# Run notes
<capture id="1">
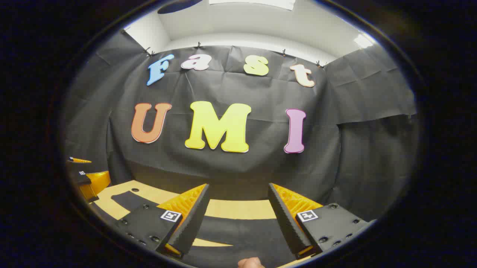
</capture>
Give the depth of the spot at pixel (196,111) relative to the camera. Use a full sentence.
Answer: The photo places the spot at pixel (196,111) at a depth of 672 millimetres.
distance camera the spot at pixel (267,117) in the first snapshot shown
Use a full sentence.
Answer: The distance from the camera to the spot at pixel (267,117) in the first snapshot shown comes out to 707 millimetres.
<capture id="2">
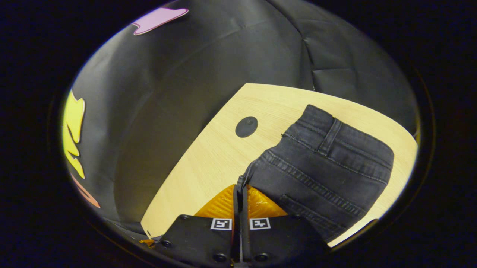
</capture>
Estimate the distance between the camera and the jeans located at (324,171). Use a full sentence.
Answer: The jeans located at (324,171) sit 115 millimetres from the camera.
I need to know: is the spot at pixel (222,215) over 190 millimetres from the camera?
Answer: No
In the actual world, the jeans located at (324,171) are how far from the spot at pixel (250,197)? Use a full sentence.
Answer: The straight-line distance between the jeans located at (324,171) and the spot at pixel (250,197) is 93 millimetres.
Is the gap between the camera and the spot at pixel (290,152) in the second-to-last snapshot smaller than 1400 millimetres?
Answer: Yes
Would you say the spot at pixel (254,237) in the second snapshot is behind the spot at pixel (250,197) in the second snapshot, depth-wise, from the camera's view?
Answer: No
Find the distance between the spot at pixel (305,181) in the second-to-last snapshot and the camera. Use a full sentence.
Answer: From the lens, the spot at pixel (305,181) in the second-to-last snapshot is about 737 millimetres away.
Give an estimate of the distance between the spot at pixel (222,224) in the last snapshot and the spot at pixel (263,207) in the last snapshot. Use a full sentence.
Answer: In the real scene, the spot at pixel (222,224) in the last snapshot and the spot at pixel (263,207) in the last snapshot are separated by 43 millimetres, point to point.
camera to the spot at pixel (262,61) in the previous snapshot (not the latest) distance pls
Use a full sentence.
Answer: From where the picture was taken, the spot at pixel (262,61) in the previous snapshot (not the latest) is about 684 millimetres away.
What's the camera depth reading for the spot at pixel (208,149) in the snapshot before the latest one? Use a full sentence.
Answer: Relative to the camera, the spot at pixel (208,149) in the snapshot before the latest one sits at a depth of 690 millimetres.
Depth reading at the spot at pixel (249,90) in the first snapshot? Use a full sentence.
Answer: From the lens, the spot at pixel (249,90) in the first snapshot is about 692 millimetres away.
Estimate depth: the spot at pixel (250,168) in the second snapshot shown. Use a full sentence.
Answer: The spot at pixel (250,168) in the second snapshot shown lies at roughly 162 millimetres from the camera.
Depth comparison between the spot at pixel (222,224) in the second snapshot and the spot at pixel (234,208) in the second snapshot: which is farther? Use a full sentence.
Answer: Between the spot at pixel (222,224) in the second snapshot and the spot at pixel (234,208) in the second snapshot, the object deeper in the scene is the spot at pixel (234,208) in the second snapshot.
